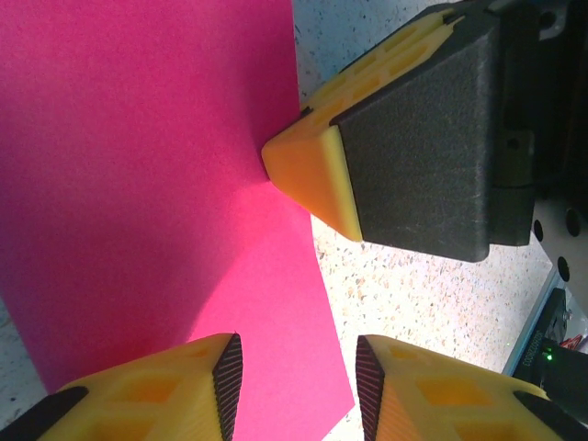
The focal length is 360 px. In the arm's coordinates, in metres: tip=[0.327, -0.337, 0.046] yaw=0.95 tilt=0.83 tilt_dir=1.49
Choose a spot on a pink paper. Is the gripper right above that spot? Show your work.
Pink paper: at (150, 238)
Where the gripper would land: (229, 317)
Offset right in the image ≈ -0.025 m
Offset up in the image ≈ 0.029 m
Image right, in the arm's axes = (cos(yaw), sin(yaw)) = (cos(0.95), sin(0.95)) = (0.582, 0.813)
Image up, in the arm's axes = (-sin(yaw), cos(yaw)) = (-0.813, 0.582)
Move = offset right × image right + offset up × image up = -0.025 × (0.582, 0.813) + 0.029 × (-0.813, 0.582) = (-0.038, -0.003) m
New position = tip + move = (0.327, -0.337) + (-0.038, -0.003) = (0.289, -0.340) m
Distance to move = √((-0.038)² + (-0.003)²) = 0.038 m
Lined up (within 0.02 m)? 0.038 ≥ 0.02, so no
